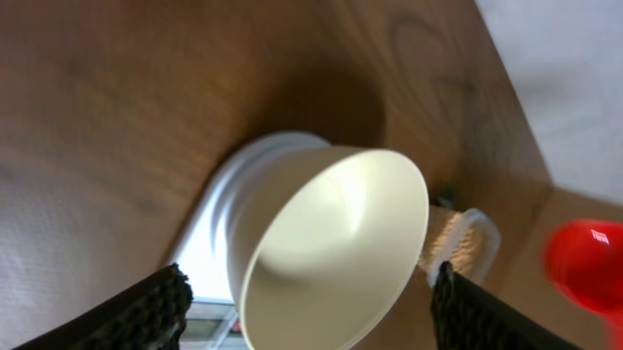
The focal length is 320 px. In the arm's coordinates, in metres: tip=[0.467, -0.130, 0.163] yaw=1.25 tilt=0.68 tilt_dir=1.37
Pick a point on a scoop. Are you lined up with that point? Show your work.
Scoop: at (582, 262)
Where the gripper would land, going straight down: (159, 151)
Offset right in the image ≈ 0.224 m
Offset up in the image ≈ -0.076 m
Image right, in the arm's axes = (cos(yaw), sin(yaw)) = (cos(1.25), sin(1.25)) = (0.315, 0.949)
Image up, in the arm's axes = (-sin(yaw), cos(yaw)) = (-0.949, 0.315)
Move = offset right × image right + offset up × image up = 0.224 × (0.315, 0.949) + (-0.076) × (-0.949, 0.315) = (0.143, 0.189) m
Goal = tip + move = (0.467, -0.130) + (0.143, 0.189) = (0.610, 0.059) m
Distance to move = √(0.143² + 0.189²) = 0.237 m
Lined up (within 0.02 m)? 0.237 ≥ 0.02, so no
